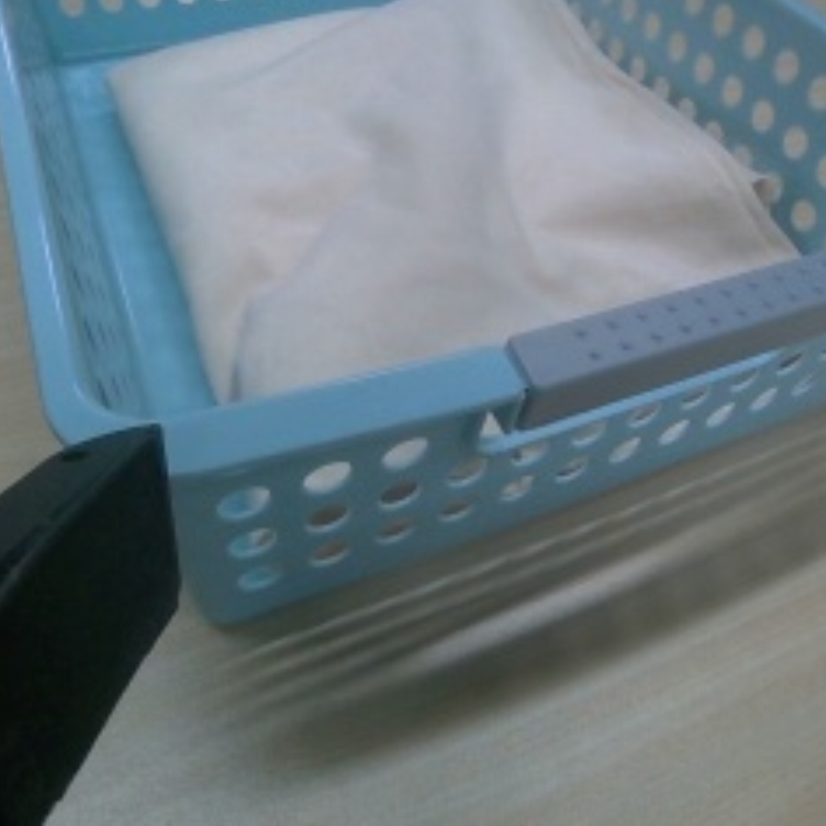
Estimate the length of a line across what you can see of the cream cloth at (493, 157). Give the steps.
Physical size ≈ 17.0 cm
Edge pixels: (166, 234), (677, 114)
Apparent size = √((677 - 166)² + (234 - 114)²) = 525 px
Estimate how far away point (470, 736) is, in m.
0.164
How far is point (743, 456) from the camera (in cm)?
21.9
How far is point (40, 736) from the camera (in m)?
0.067
